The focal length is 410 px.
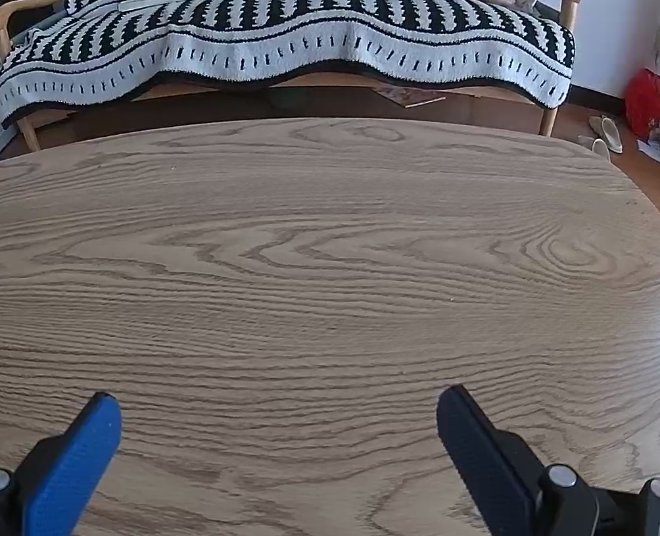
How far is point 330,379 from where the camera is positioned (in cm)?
22.4

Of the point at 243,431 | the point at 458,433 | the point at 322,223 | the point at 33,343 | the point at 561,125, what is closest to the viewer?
the point at 458,433

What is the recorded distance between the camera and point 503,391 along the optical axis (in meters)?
0.22

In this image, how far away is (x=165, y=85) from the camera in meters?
0.87

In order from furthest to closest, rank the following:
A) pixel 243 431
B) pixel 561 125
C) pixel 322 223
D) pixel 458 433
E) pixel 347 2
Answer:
pixel 561 125 → pixel 347 2 → pixel 322 223 → pixel 243 431 → pixel 458 433

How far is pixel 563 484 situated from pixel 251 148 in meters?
0.38

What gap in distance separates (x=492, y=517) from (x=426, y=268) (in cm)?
21.9

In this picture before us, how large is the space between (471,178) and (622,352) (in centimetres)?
20.8

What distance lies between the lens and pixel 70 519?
62 mm

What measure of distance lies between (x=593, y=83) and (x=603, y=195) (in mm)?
1866

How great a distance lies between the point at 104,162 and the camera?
0.38 meters

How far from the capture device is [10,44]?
792mm

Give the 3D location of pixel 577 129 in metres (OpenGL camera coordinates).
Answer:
(1.115, 0.614, -1.471)

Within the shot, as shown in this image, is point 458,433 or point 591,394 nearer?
point 458,433

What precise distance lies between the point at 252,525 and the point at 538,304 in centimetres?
23.3

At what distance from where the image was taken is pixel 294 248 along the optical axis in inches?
11.51

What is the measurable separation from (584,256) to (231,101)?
140.4 centimetres

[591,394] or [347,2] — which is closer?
[591,394]

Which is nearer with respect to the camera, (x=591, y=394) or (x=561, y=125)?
(x=591, y=394)

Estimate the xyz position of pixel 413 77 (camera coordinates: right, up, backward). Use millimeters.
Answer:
(212, 457, -886)

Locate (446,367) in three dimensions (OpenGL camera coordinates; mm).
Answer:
(71, -59, -230)

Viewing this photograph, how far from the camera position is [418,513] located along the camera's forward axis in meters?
0.17

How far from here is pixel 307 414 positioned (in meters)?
0.21
